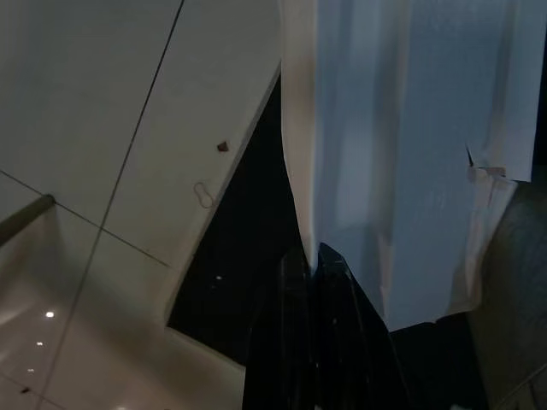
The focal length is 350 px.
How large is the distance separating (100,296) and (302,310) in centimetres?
94.7

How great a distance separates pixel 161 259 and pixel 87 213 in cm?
20.7

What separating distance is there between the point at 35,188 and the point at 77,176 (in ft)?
0.382

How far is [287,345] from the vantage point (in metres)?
0.070

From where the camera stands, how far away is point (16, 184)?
2.751 ft

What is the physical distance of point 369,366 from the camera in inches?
2.62

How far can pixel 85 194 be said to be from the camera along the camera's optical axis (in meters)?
0.819

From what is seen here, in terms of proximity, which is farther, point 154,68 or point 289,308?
point 154,68

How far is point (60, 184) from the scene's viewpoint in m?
0.826

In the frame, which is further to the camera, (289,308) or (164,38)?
(164,38)

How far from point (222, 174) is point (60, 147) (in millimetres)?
415

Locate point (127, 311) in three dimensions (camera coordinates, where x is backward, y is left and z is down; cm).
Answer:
(-87.8, 37.8, 27.1)

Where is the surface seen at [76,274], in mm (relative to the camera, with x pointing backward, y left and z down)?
(-883, 511, 179)

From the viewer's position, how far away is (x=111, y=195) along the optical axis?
2.669 ft

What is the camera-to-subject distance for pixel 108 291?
0.874 meters

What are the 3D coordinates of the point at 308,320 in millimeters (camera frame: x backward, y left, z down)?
(-76, -7, 25)

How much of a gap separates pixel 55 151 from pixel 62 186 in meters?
0.086

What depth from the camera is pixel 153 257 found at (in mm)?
826

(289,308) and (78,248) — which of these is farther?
(78,248)

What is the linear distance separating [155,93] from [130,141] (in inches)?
4.86

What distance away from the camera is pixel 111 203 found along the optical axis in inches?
32.13
